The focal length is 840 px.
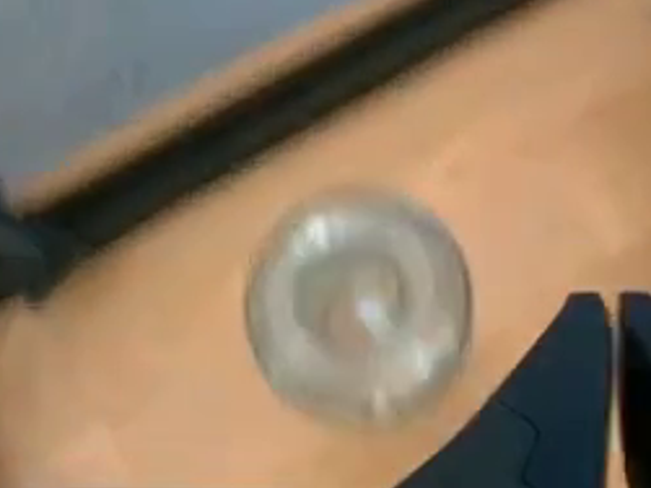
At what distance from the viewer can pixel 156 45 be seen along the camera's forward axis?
121.1cm

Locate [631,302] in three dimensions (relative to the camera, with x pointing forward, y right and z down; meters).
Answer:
(0.099, 0.037, 0.007)

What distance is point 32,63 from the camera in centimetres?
122.9

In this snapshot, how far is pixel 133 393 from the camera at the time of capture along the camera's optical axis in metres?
0.308

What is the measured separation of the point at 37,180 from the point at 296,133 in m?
0.087

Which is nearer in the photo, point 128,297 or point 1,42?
point 128,297

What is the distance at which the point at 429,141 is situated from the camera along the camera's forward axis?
0.309 meters

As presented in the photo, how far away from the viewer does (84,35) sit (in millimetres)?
1229

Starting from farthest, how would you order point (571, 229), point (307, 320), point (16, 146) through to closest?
point (16, 146), point (571, 229), point (307, 320)

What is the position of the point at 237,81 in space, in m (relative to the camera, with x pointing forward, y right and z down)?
(0.307, -0.030, -0.057)

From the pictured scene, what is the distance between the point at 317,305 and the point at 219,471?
0.144m

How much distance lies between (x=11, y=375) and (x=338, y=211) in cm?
17.5

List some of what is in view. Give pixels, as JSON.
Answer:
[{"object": "clear vase", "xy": [361, 307]}]

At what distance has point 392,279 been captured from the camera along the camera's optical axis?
6.87 inches

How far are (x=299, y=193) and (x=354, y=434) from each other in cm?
8.7

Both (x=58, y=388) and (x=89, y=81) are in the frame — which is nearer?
(x=58, y=388)

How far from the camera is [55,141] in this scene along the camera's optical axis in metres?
1.202

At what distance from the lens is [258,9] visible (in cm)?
120.2
